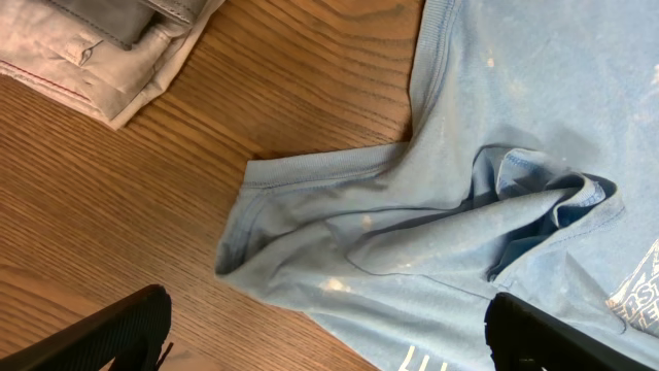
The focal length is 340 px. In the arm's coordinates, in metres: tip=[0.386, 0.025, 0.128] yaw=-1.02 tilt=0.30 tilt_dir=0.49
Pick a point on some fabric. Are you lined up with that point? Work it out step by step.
Fabric: at (381, 236)
Spot straight below the gripper: (325, 206)
Offset right in the picture ≈ 0.037 m
Offset up in the picture ≈ -0.019 m
Picture right, in the arm's axes = (cos(yaw), sin(yaw)) = (cos(-1.02), sin(-1.02)) = (0.523, -0.852)
Picture up, in the arm's axes = (-sin(yaw), cos(yaw)) = (0.852, 0.523)
Move = offset right × picture right + offset up × picture up = 0.037 × (0.523, -0.852) + (-0.019) × (0.852, 0.523) = (0.003, -0.041) m
New position = tip + move = (0.386, 0.025) + (0.003, -0.041) = (0.389, -0.016) m
Distance to move = √(0.003² + (-0.041)²) = 0.041 m
Lined up (within 0.02 m)? 0.041 ≥ 0.02, so no
